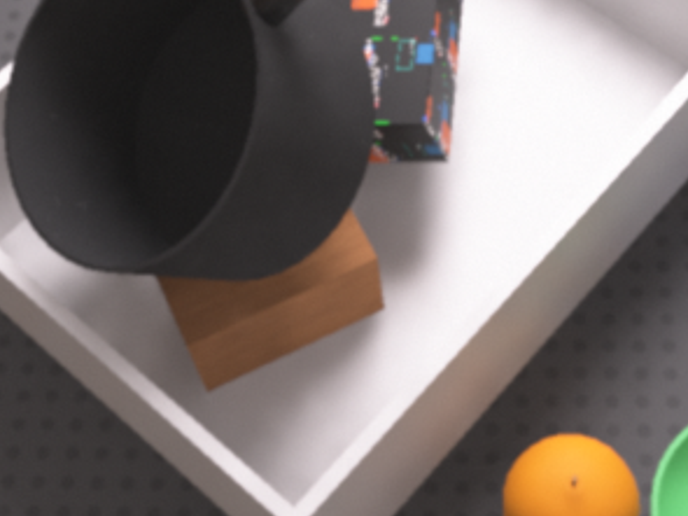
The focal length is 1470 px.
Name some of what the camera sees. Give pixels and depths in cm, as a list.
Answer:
- block (276, 307): 79.4 cm

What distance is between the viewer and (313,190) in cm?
71.4

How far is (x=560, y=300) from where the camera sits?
2.671ft

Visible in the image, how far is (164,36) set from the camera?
82.0 cm

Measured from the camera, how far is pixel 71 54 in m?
0.783

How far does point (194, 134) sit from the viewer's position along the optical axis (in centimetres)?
80.5

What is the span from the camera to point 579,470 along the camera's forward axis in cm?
74.1

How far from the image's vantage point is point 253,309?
0.791 meters
